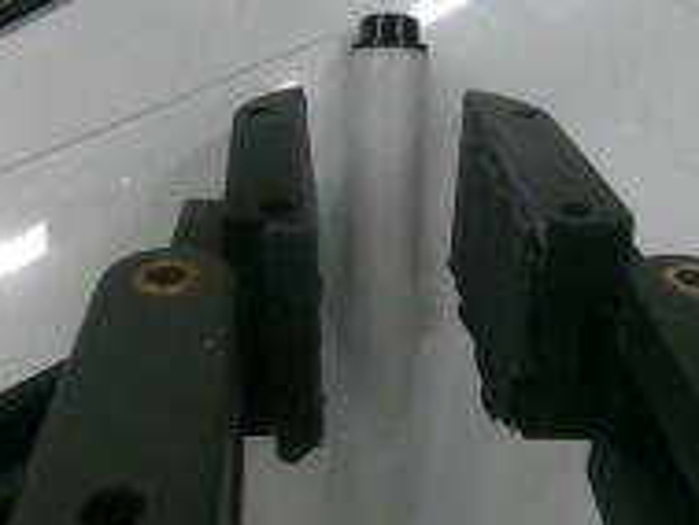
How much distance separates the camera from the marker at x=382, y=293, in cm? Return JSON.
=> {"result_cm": 10.2}
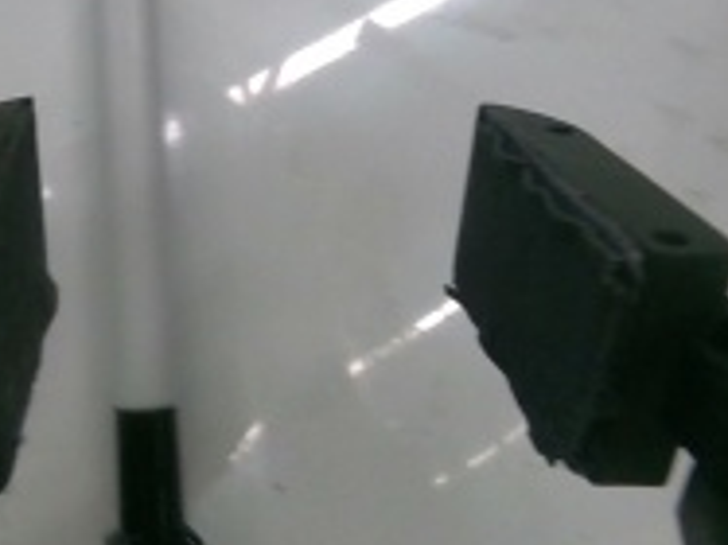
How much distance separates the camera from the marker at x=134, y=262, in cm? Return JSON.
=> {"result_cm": 13.3}
